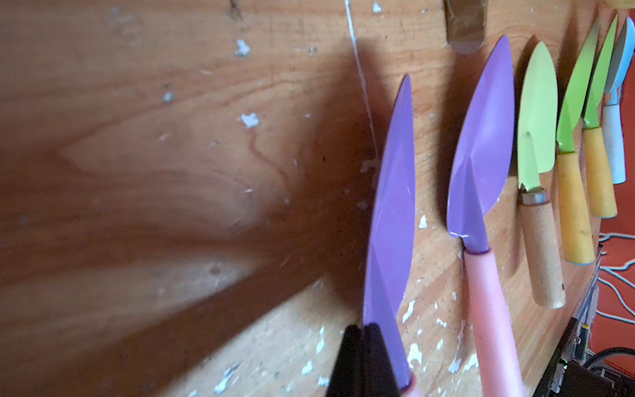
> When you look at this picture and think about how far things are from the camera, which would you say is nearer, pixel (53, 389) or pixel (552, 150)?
Pixel (53, 389).
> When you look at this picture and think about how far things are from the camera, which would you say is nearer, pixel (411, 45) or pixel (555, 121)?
Pixel (411, 45).
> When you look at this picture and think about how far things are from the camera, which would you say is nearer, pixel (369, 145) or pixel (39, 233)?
Pixel (39, 233).
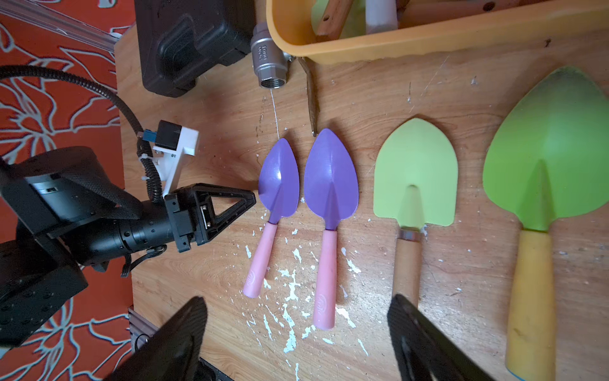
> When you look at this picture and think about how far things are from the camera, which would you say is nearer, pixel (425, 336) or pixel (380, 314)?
Pixel (425, 336).
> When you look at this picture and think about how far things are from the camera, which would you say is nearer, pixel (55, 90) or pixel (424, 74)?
Pixel (424, 74).
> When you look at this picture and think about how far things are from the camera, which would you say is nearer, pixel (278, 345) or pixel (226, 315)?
Pixel (278, 345).
